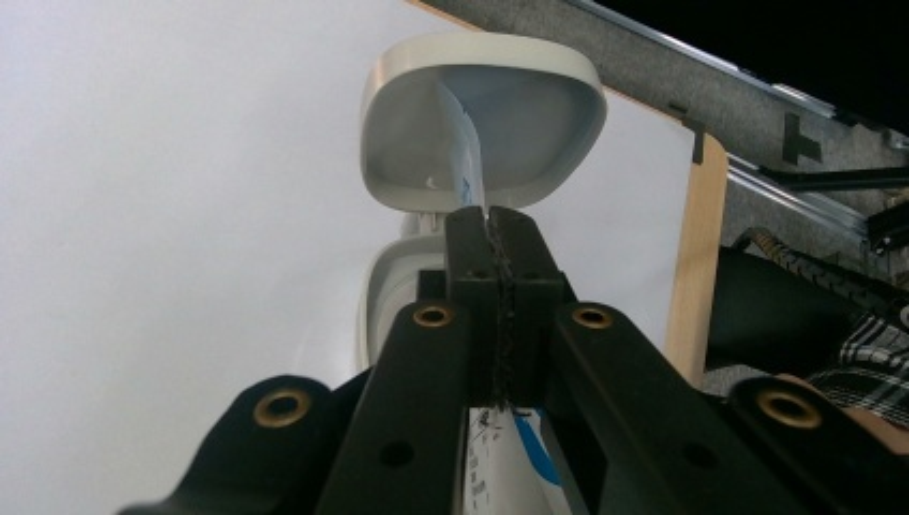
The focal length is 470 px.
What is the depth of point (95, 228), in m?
0.25
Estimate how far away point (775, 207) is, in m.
1.23
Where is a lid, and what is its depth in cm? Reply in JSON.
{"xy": [483, 112], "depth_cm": 14.0}
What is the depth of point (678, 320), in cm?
31.8
